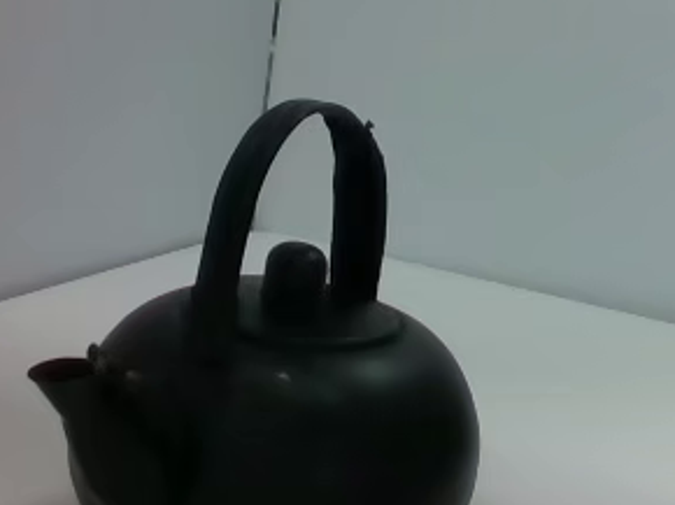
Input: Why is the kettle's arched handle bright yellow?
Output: The arched handle isn't bright yellow; it is black or very dark.
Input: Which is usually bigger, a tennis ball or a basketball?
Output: A basketball.
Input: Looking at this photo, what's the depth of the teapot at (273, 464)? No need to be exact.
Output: As far as I can tell, the teapot at (273, 464) is 419 millimeters from the camera.
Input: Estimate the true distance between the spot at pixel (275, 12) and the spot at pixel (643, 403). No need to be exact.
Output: The distance separating the spot at pixel (275, 12) and the spot at pixel (643, 403) is roughly 389 millimeters.
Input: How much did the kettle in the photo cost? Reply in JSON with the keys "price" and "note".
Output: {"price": null, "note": "The price can't be told from the photo."}
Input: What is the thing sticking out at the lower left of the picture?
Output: It is the spout of a kettle or teapot.
